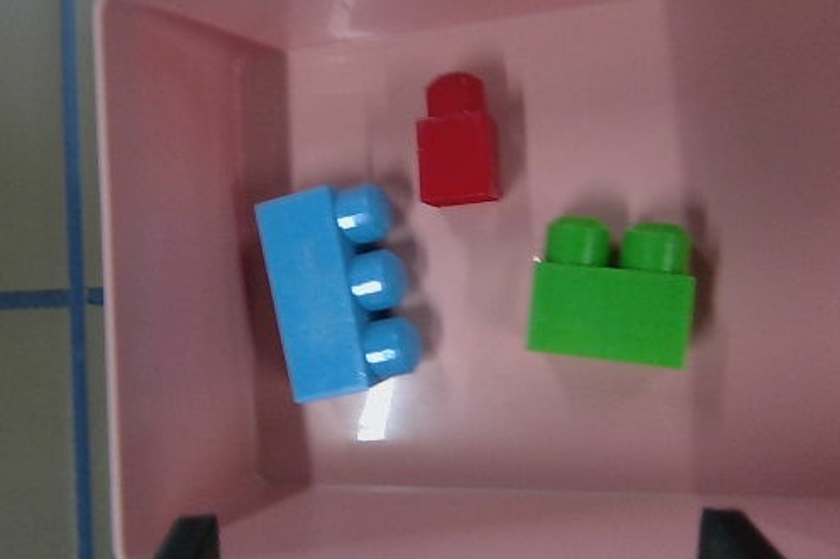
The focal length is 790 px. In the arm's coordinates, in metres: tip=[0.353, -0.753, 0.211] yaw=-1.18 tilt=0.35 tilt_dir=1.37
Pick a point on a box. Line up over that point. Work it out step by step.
Box: at (700, 41)
Spot straight below the gripper: (559, 405)
Error right in the image ≈ 0.067 m
Error up in the image ≈ 0.158 m
Image right, in the arm's axes = (cos(yaw), sin(yaw)) = (cos(-1.18), sin(-1.18)) = (0.381, -0.925)
Image up, in the arm's axes = (-sin(yaw), cos(yaw)) = (0.925, 0.381)
Move = error right × image right + error up × image up = 0.067 × (0.381, -0.925) + 0.158 × (0.925, 0.381) = (0.172, -0.002) m
Goal = tip + move = (0.353, -0.753) + (0.172, -0.002) = (0.525, -0.755) m
Distance to move = √(0.172² + (-0.002)²) = 0.172 m
Lined up to begin with (within 0.02 m)? 0.172 ≥ 0.02, so no
